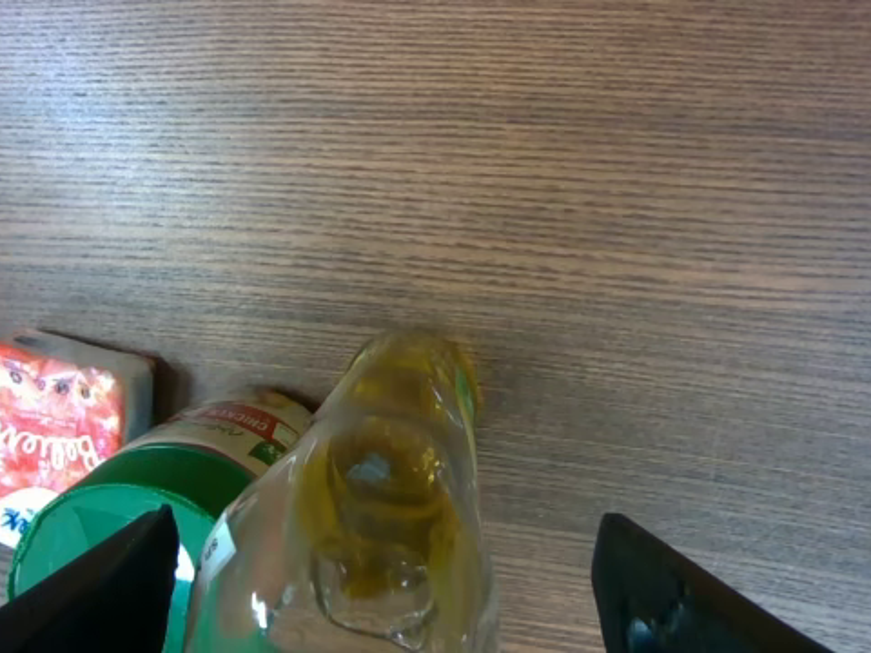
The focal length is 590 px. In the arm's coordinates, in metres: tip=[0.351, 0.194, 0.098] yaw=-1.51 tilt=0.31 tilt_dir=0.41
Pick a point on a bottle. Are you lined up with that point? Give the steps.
Bottle: at (347, 565)
Where the gripper would land: (383, 541)
Offset right in the picture ≈ -0.003 m
Offset up in the picture ≈ 0.005 m, after correcting for the viewing angle (in raw pixels, the point is below the landing spot)
Picture right, in the arm's axes = (cos(yaw), sin(yaw)) = (cos(-1.51), sin(-1.51)) = (0.061, -0.998)
Picture up, in the arm's axes = (-sin(yaw), cos(yaw)) = (0.998, 0.061)
Move = offset right · picture right + offset up · picture up = -0.003 · (0.061, -0.998) + 0.005 · (0.998, 0.061) = (0.005, 0.003) m
New position = tip + move = (0.351, 0.194) + (0.005, 0.003) = (0.356, 0.197) m
Distance to move = √(0.005² + 0.003²) = 0.006 m
Lined up (within 0.02 m)? 0.006 < 0.02, so yes
